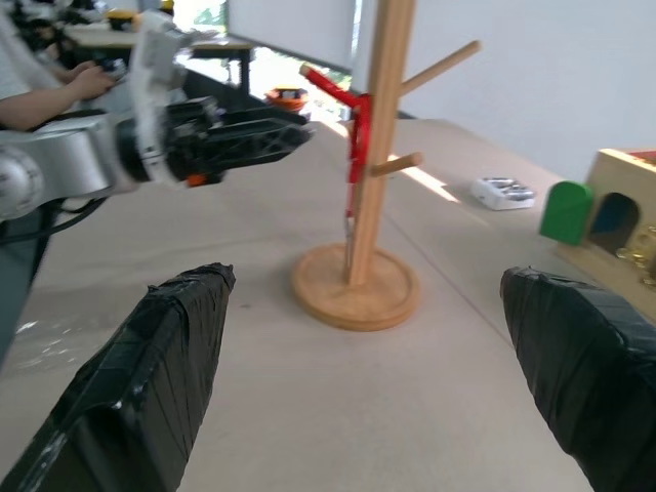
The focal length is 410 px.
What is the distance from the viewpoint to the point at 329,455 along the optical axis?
0.253m

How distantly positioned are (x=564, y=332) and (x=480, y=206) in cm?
54.3

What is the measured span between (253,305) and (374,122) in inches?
7.49

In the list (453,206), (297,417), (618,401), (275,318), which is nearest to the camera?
(618,401)

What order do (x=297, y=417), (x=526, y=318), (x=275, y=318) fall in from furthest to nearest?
(x=275, y=318), (x=297, y=417), (x=526, y=318)

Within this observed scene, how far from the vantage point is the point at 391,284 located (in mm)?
391

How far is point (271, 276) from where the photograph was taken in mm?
406

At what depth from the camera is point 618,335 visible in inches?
2.49

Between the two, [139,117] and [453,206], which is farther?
[453,206]

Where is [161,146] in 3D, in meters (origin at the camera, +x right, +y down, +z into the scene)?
(-0.110, -0.069, 0.281)

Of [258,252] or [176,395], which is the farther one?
[258,252]

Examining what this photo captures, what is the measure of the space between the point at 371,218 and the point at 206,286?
0.911 ft

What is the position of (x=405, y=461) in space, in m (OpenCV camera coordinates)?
(0.054, 0.137, 0.252)

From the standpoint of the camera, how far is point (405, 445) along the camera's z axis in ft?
0.857

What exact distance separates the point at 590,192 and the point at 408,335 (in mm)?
269

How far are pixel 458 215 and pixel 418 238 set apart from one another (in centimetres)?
9.9

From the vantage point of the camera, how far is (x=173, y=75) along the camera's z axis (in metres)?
0.276

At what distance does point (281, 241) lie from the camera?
461mm

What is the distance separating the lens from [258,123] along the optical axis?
30.6 cm

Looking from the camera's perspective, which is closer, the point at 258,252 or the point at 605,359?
the point at 605,359

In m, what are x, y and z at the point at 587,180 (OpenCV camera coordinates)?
(0.296, -0.070, 0.440)

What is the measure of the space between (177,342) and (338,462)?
21.9cm

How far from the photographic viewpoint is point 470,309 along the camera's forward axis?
38.4cm
